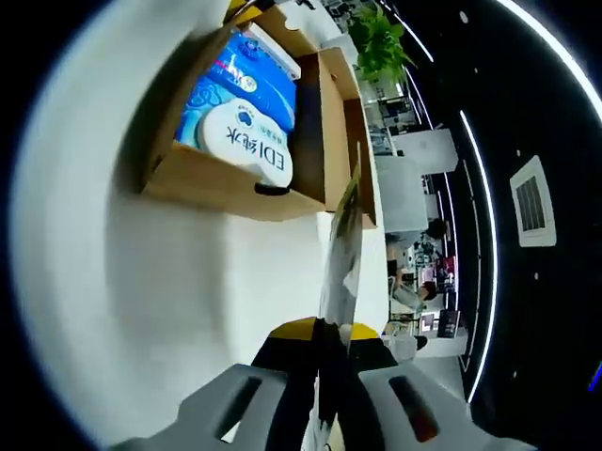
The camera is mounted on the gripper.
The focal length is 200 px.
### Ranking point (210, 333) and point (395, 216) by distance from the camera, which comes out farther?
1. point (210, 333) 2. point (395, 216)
2

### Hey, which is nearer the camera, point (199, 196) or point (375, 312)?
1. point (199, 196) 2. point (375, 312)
1

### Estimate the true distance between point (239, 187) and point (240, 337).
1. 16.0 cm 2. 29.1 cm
1

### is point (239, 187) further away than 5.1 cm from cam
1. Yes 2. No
1

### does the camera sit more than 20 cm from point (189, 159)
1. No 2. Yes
1

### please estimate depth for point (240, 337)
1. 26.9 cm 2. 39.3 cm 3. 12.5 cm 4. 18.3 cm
4

